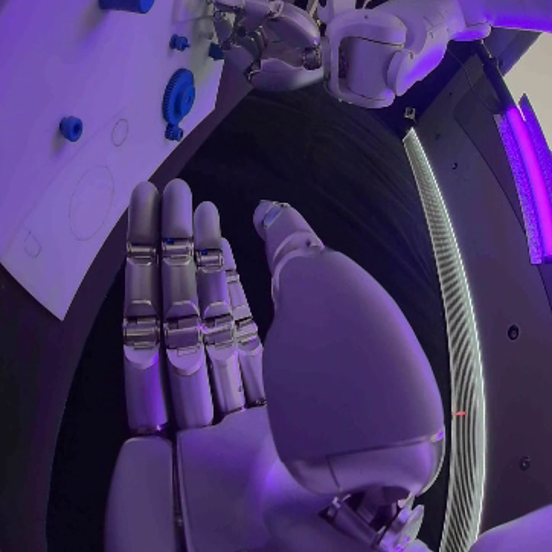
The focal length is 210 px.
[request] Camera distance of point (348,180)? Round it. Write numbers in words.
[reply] Four feet
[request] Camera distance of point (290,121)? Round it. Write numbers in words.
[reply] Four feet
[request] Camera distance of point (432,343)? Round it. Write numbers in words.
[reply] Three feet
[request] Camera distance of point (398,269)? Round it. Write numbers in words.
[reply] Four feet
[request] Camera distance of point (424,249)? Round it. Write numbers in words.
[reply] Five feet
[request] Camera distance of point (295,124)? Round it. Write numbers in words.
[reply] Four feet
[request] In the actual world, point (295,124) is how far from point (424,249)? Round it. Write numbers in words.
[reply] Four feet
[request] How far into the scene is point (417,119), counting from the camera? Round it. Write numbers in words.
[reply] Eight feet
